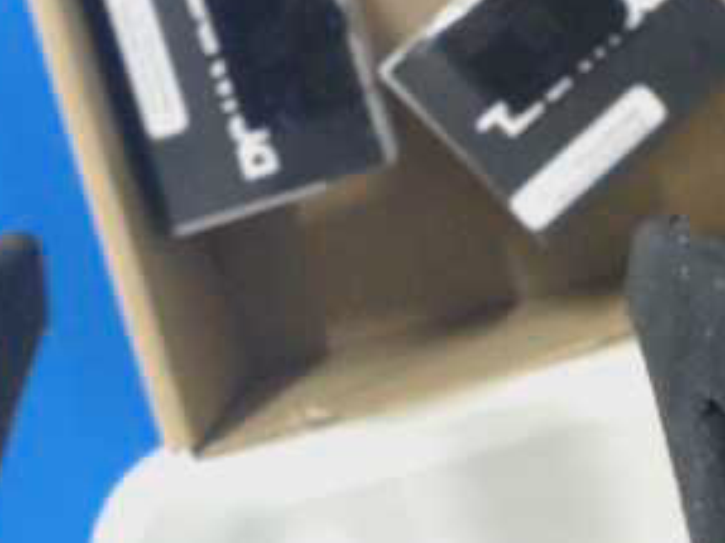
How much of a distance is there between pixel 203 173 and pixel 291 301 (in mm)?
65

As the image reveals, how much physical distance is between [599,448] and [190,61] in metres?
0.135

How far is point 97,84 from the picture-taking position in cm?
32.5

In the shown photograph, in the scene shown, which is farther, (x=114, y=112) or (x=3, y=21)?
(x=3, y=21)

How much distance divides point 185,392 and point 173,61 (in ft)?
0.218

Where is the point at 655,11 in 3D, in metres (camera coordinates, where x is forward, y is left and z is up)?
(0.322, -0.057, 0.051)

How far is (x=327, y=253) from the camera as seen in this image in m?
0.386

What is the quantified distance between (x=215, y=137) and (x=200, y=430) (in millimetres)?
59

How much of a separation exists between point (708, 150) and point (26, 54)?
0.160m

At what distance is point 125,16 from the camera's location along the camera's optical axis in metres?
0.328

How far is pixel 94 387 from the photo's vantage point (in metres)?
0.392

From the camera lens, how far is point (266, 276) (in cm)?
38.7

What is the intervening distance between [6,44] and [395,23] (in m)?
0.092

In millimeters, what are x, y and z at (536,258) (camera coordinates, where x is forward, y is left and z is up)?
(383, -40, 3)

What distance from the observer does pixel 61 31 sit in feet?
1.025

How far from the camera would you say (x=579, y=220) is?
15.00 inches

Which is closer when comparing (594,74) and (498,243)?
(594,74)

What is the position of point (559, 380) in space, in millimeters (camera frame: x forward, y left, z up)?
(367, -44, -24)

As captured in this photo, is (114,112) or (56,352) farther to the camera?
(56,352)

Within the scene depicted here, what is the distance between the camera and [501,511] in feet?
1.275

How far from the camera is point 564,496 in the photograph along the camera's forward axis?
0.388 m
